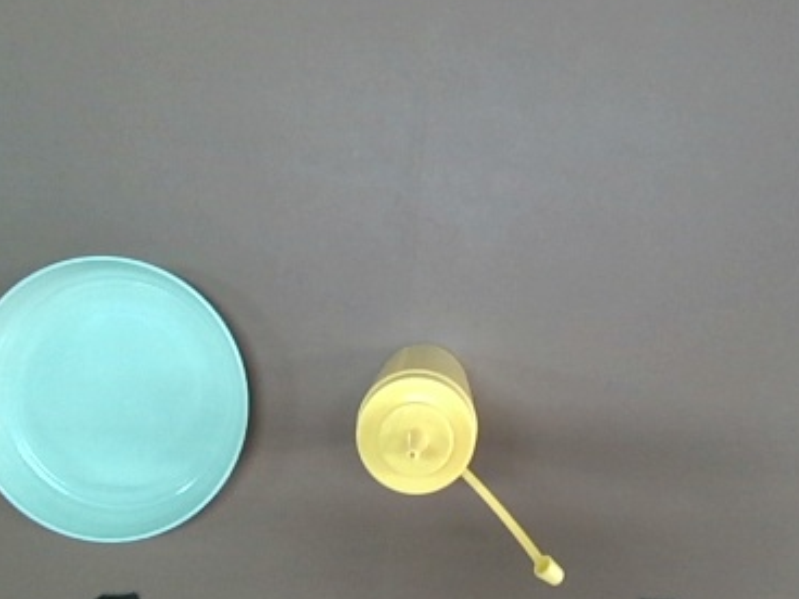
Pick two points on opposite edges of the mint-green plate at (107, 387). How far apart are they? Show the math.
True span ~ 19.8 cm
Edges: (106, 257), (106, 541)
Apparent span = 541 - 257 = 284 px
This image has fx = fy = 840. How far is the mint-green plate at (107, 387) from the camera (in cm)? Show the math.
Depth = focal length * true span / apparent span = 840 * 19.8 / 284 = 58.6 cm
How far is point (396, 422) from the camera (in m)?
0.425
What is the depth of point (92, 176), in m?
0.591
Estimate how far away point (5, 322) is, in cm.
57.8
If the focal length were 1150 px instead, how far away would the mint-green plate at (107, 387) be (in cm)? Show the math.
Depth = focal length * true span / apparent span = 1150 * 19.8 / 284 = 80.2 cm
